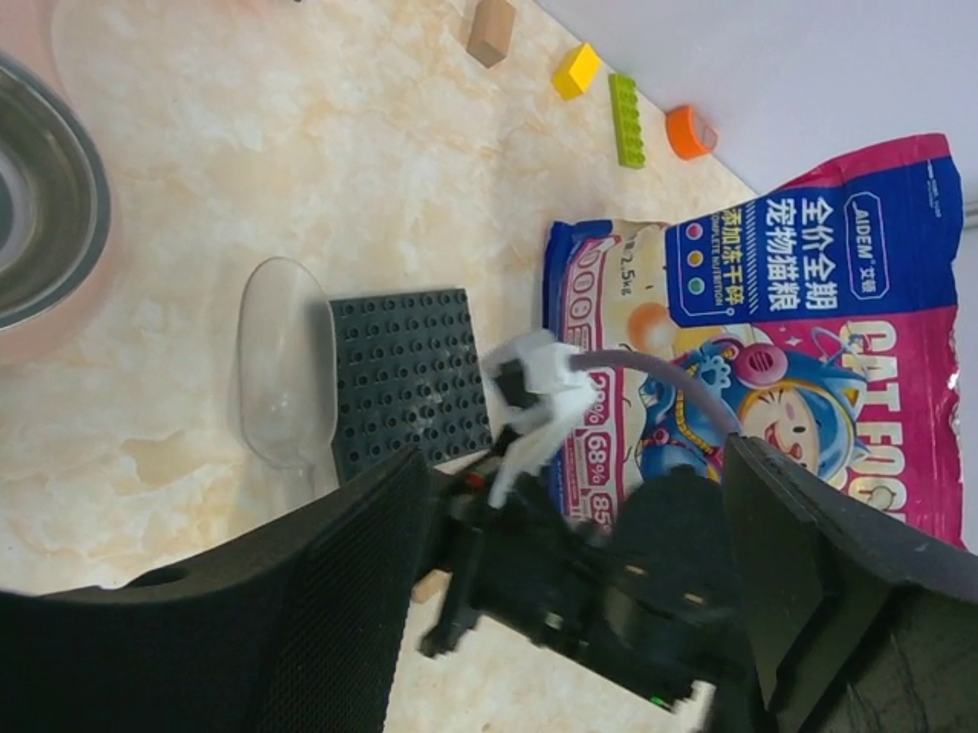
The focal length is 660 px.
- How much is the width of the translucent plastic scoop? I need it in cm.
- 5.7 cm
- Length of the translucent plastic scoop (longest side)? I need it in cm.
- 13.5 cm
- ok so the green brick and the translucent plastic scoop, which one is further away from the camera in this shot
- The green brick
